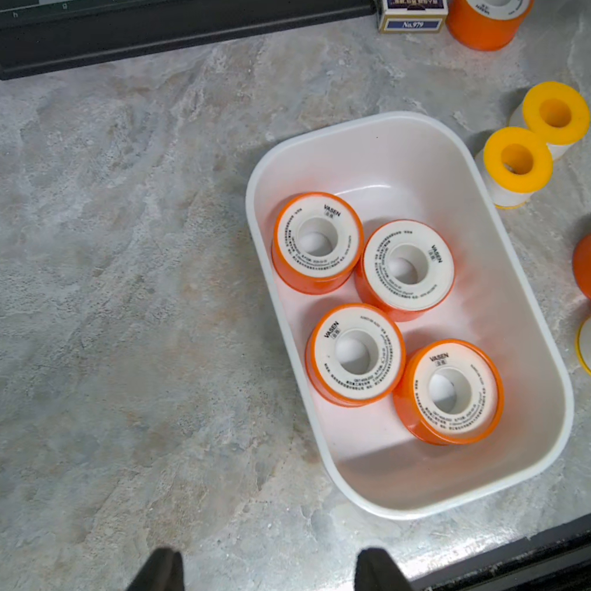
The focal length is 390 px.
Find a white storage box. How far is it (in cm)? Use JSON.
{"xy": [395, 161], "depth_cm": 31.2}
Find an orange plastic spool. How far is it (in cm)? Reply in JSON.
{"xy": [488, 10], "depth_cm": 35.5}
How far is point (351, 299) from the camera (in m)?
0.316
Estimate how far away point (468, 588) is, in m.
0.284
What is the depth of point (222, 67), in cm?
36.2
